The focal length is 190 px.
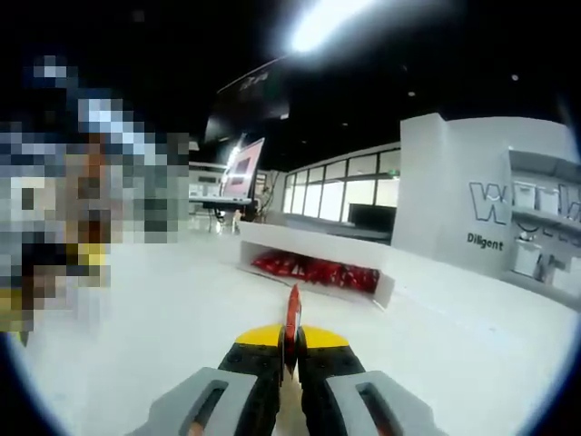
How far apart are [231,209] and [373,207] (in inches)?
110.35

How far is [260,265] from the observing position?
1.100 feet

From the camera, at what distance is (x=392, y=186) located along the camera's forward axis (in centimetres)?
294.8

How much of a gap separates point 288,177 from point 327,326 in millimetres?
5189

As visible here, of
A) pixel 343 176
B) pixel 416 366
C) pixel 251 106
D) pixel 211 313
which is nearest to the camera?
pixel 416 366

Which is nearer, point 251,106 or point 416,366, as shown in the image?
point 416,366

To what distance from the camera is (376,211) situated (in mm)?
2976

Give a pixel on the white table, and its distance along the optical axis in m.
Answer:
[164,309], 0.159 m

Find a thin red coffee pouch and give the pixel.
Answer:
[292, 312]

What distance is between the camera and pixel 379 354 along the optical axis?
0.13 m

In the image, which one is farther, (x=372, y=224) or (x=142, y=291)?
(x=372, y=224)

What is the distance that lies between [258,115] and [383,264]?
0.67m

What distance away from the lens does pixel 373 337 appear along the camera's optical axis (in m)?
0.16

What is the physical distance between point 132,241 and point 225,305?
40.0 cm

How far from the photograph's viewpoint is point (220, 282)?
26.4 cm

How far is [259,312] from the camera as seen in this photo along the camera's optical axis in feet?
0.65

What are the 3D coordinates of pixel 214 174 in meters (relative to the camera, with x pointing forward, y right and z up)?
(4.470, -1.988, 1.497)

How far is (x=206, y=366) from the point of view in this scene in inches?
4.05

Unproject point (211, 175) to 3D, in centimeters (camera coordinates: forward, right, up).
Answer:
(443.4, -207.5, 147.0)

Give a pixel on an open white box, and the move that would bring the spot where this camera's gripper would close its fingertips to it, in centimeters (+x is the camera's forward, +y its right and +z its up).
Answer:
(313,269), offset (17.9, 2.4, -0.3)
